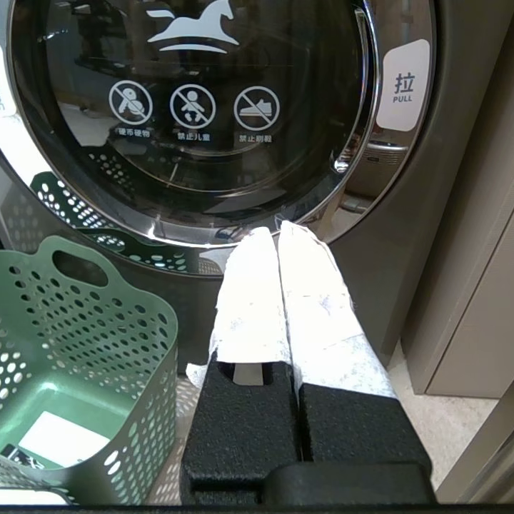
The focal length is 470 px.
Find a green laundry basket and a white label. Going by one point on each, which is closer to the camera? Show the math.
Green laundry basket: at (22, 361), depth ≈ 86.2 cm
White label: at (405, 63), depth ≈ 48.7 cm
Compare the depths: 48.7 < 86.2
Closer: white label
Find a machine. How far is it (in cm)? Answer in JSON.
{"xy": [170, 123], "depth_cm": 56.1}
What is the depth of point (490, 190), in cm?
60.3
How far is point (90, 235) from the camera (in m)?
0.69
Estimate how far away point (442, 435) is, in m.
0.83
